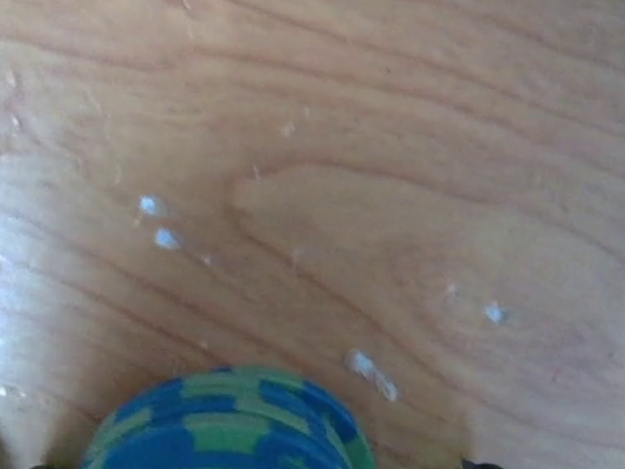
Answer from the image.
Let me know the depth of the spot at pixel (232,268).
Answer:
8.6 cm
Please tell me the depth of the spot at pixel (443,78) as seen from the camera.
Answer:
8.3 cm
Guess how far the spot at pixel (344,372) is from the lens.
Answer:
9.2 cm
What's the straight distance from the spot at pixel (443,78) over to the spot at pixel (184,114)?
Answer:
3.3 cm
distance the spot at pixel (344,372) and the spot at pixel (38,271)
Answer:
4.5 cm
